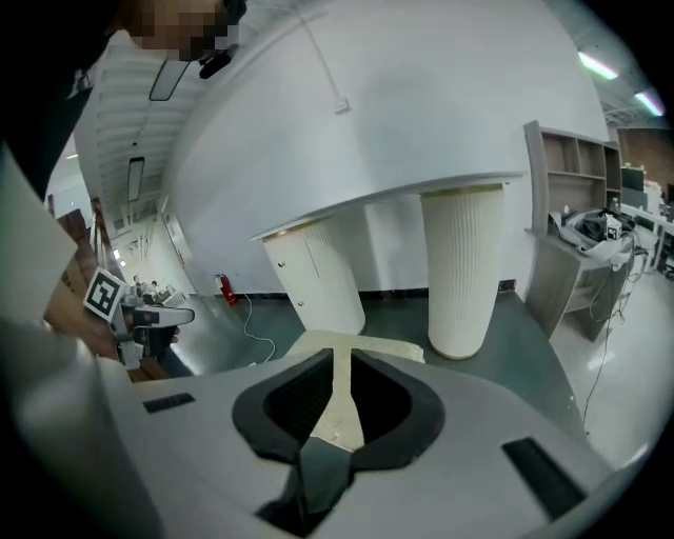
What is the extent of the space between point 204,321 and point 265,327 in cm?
125.0

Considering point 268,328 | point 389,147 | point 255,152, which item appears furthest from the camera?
point 268,328

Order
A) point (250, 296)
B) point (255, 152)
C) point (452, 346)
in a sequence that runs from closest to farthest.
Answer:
point (452, 346)
point (255, 152)
point (250, 296)

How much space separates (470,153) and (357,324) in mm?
1151

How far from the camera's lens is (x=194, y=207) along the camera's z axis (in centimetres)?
158.8

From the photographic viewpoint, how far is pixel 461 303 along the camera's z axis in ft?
1.579

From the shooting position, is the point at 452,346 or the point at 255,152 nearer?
the point at 452,346

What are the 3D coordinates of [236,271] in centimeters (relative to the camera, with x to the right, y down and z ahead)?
(-124.1, 3.7, 174.3)

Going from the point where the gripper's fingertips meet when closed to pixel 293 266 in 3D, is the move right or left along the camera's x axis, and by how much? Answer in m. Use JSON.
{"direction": "left", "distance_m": 0.191}

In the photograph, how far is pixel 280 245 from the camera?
0.639 m

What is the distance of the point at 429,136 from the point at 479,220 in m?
0.636

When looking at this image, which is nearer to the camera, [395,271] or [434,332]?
[434,332]

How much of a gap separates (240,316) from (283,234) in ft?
4.979

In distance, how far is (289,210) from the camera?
1.125 m

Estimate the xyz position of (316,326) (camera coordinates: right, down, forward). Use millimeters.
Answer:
(-118, 314, 814)

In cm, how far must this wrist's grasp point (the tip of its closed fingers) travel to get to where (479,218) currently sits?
49.3

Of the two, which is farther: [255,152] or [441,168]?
[255,152]

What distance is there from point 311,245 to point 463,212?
551 mm

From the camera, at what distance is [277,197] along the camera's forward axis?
1110 millimetres

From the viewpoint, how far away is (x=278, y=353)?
3.404 ft

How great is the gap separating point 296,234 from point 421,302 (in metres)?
0.909

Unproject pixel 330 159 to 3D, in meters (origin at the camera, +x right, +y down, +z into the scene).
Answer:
(-0.052, -0.668, 0.868)

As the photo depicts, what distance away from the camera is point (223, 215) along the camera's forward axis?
55.80 inches

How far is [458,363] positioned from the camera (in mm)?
582

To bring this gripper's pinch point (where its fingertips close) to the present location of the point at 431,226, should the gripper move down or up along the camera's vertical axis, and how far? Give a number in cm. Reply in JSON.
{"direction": "up", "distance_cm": 18.7}

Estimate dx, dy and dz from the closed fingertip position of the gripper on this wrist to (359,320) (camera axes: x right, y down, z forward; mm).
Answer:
(135, 266, 828)

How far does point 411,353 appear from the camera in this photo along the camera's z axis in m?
0.329
